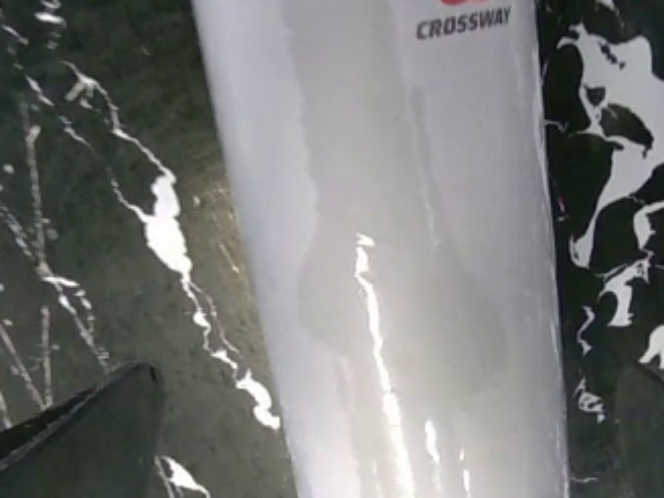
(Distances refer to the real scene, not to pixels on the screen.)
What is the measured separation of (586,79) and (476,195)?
0.065 meters

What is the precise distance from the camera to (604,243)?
19.6 cm

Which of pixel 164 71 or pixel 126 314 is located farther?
pixel 126 314

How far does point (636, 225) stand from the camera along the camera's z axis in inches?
7.59

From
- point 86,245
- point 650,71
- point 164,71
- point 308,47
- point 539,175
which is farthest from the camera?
point 86,245

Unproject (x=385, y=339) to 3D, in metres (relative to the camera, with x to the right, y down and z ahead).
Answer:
(0.010, 0.017, 0.145)

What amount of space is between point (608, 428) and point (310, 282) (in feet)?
0.370

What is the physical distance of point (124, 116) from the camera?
0.213m

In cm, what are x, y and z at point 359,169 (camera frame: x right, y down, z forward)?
(0.5, -1.3, 13.5)

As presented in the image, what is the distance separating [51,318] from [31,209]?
0.108 feet

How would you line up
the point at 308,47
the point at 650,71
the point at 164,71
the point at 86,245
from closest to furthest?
the point at 308,47
the point at 650,71
the point at 164,71
the point at 86,245

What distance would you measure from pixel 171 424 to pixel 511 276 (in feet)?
0.439

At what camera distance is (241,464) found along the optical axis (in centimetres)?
24.1

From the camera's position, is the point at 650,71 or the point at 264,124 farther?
the point at 650,71

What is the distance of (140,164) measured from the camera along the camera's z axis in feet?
0.709

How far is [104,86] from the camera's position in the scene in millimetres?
211

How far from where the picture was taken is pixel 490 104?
0.136 meters

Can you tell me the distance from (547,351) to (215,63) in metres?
0.085

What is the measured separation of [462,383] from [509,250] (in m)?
0.027

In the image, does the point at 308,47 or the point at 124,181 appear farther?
the point at 124,181

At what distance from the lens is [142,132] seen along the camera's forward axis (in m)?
0.213

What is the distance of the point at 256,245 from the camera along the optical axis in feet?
0.499

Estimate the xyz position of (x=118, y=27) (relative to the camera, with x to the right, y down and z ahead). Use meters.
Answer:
(-0.053, -0.055, 0.206)
